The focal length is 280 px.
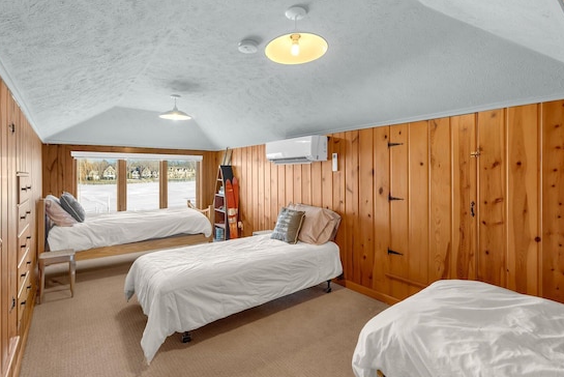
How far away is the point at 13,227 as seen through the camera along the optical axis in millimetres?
2051

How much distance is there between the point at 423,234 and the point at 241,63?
97.0 inches

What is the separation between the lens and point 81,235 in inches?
150

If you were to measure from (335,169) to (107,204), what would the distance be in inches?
181

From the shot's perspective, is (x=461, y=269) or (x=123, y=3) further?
(x=461, y=269)

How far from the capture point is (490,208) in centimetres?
239

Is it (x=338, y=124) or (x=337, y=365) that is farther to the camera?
(x=338, y=124)

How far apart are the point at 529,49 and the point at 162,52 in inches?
109

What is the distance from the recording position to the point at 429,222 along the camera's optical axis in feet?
9.15

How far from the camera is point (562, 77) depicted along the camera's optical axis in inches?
73.4

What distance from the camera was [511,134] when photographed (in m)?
2.23

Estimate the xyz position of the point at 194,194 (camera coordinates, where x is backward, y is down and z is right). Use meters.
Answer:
(-6.55, 0.13, -2.01)

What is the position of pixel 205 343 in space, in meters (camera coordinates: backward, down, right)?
(-2.41, 1.29, -0.64)

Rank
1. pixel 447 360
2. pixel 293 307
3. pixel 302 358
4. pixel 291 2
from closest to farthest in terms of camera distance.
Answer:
pixel 447 360, pixel 291 2, pixel 302 358, pixel 293 307

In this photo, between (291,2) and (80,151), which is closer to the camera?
(291,2)

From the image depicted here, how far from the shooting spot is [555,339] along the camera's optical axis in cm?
132

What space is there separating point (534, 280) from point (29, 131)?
15.9ft

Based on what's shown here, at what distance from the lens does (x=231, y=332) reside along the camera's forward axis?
8.42 ft

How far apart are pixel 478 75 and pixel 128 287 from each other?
11.9 feet

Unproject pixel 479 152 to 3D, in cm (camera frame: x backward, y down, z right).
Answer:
(-242, -31, 170)

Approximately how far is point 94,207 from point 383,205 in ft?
17.4

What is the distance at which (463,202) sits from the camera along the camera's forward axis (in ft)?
8.37

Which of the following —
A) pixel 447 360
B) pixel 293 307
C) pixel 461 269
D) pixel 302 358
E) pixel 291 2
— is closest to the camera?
pixel 447 360
